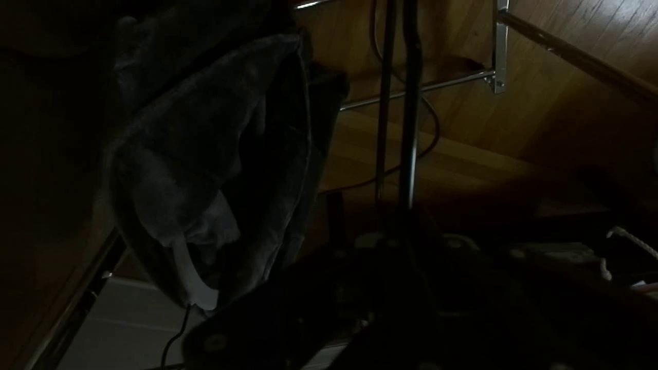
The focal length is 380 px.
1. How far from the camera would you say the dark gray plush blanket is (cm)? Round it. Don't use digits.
thirty-nine centimetres
